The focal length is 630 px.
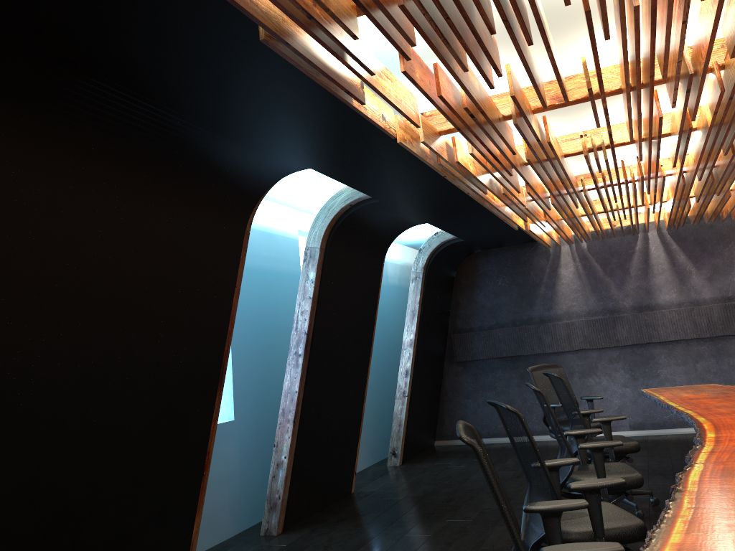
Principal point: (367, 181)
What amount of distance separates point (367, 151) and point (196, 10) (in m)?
2.26

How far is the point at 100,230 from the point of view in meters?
3.81

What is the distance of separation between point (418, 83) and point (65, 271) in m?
2.26

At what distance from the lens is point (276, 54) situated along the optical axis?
10.3 feet

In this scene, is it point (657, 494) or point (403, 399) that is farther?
point (403, 399)

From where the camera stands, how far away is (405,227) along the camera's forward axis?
25.2 feet

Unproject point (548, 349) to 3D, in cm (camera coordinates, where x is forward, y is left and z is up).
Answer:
(998, -287, -267)

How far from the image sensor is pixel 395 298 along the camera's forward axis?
11.4m

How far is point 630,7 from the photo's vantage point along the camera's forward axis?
2957 millimetres

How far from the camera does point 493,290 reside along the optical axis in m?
10.5

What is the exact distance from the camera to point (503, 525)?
5494 mm

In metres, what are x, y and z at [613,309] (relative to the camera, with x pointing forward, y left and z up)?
(9.74, -3.81, -1.99)

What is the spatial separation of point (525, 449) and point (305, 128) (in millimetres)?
2341

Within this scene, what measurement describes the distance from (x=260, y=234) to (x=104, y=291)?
3803 mm

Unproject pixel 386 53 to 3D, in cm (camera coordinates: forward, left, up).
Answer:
(439, -13, 89)

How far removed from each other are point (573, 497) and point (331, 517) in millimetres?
2808

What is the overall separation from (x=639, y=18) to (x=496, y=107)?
150 centimetres

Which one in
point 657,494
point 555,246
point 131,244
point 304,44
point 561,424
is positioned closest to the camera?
point 304,44

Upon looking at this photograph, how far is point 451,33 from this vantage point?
3033 millimetres

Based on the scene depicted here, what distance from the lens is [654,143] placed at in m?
5.29

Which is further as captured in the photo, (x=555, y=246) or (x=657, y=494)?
(x=555, y=246)

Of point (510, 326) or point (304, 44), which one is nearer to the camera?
point (304, 44)

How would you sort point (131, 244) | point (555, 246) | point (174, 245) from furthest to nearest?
1. point (555, 246)
2. point (174, 245)
3. point (131, 244)
